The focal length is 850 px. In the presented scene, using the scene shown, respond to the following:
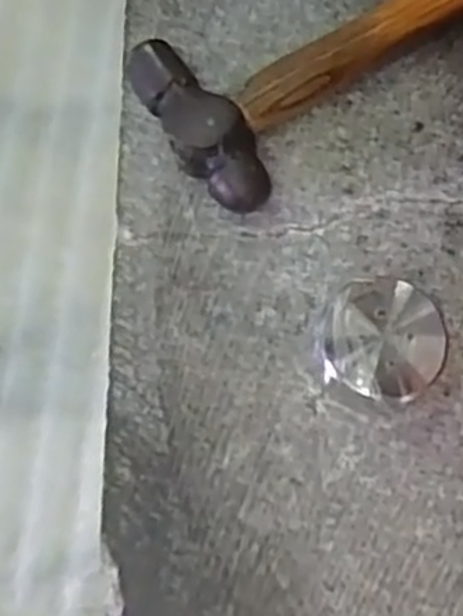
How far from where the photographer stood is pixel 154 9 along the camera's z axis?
0.29 metres

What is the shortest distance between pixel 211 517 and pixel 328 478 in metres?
0.03

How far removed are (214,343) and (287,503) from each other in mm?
48

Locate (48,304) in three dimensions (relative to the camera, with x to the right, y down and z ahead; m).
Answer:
(-0.067, -0.002, 0.319)

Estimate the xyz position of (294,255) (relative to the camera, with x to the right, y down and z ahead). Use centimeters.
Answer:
(1.9, -1.6, 26.3)

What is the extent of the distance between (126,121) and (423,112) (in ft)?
0.32

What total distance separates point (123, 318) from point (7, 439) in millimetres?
76

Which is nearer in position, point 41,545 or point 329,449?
point 329,449

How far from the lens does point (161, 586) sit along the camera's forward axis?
238 millimetres

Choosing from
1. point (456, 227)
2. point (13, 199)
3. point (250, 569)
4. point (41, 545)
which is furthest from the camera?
point (13, 199)

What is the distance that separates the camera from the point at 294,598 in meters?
0.24

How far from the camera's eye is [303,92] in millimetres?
262

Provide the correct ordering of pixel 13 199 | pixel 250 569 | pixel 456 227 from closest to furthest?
pixel 250 569 < pixel 456 227 < pixel 13 199

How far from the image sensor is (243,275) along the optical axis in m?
0.26

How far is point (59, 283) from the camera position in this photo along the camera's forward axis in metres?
0.32

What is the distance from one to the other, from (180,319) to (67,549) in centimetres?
9.0

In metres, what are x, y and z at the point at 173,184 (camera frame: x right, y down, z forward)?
(-0.018, -0.039, 0.270)

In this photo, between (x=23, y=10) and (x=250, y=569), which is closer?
(x=250, y=569)

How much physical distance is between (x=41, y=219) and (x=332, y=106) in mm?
123

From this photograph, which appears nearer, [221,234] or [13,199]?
[221,234]

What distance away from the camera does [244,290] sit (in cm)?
26.0

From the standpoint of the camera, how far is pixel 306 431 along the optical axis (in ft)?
0.81

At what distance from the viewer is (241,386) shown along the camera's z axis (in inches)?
9.89
